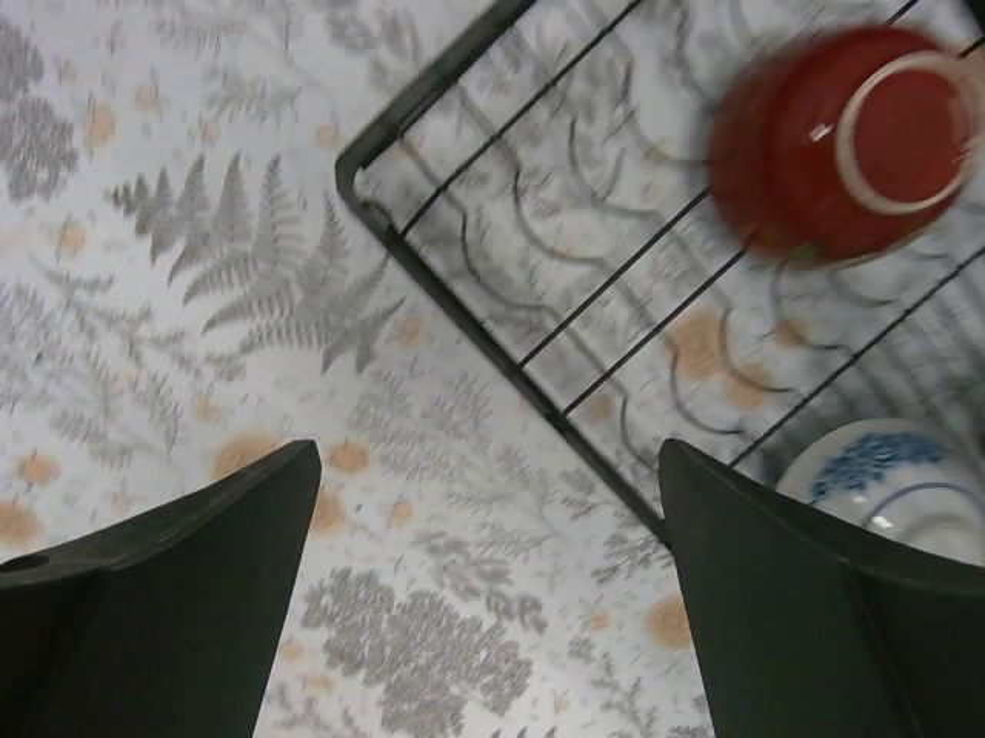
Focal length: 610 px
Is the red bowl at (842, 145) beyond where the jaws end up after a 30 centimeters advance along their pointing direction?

nope

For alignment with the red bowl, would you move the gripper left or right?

right

